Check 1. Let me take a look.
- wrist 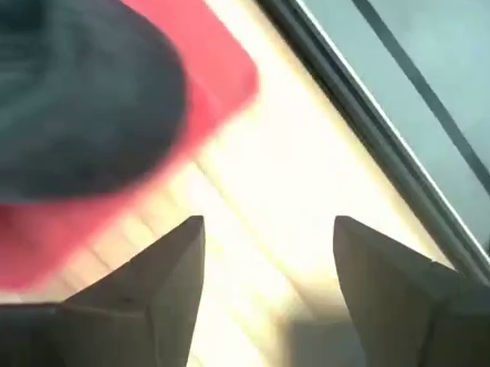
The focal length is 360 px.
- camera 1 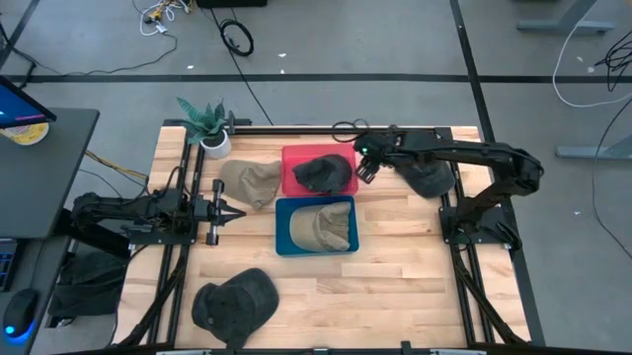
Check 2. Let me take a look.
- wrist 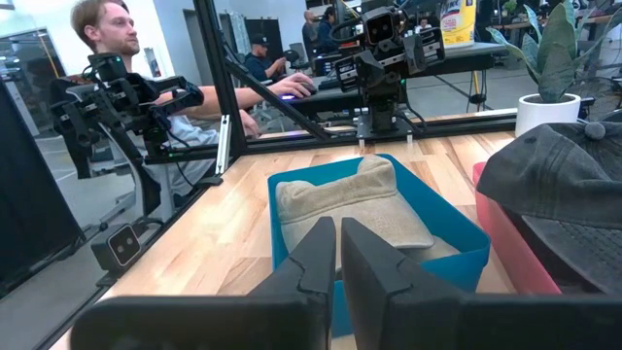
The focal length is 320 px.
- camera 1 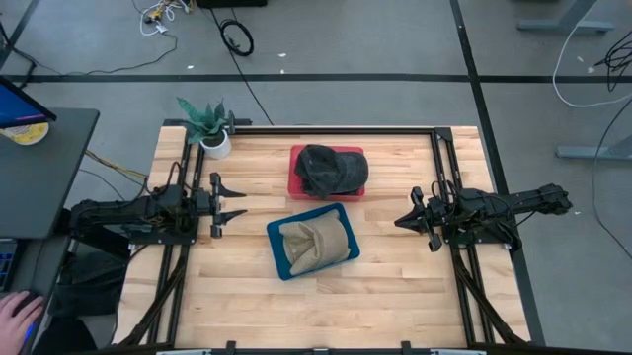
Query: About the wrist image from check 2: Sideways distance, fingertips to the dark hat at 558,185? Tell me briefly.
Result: Just about 8.2 inches right.
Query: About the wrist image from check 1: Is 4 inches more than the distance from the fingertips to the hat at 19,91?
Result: no
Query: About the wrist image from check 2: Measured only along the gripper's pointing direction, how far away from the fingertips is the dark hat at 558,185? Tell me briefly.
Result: Approximately 6.2 inches.
